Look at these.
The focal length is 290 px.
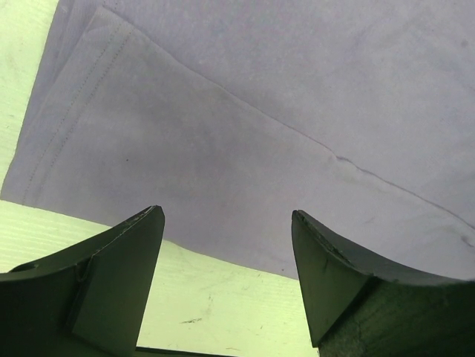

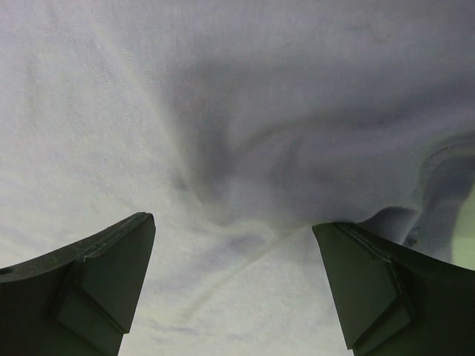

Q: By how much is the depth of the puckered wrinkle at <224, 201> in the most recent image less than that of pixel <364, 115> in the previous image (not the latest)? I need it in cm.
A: 7.8 cm
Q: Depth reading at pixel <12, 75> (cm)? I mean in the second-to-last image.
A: approximately 16.4 cm
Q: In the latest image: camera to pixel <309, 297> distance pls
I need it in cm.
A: approximately 18.3 cm
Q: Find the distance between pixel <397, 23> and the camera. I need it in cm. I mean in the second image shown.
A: approximately 9.5 cm
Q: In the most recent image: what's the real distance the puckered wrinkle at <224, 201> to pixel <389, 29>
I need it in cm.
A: approximately 10.2 cm
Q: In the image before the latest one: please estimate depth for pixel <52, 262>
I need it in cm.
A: approximately 7.9 cm
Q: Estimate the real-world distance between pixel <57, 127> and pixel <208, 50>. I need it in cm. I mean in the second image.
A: approximately 10.7 cm
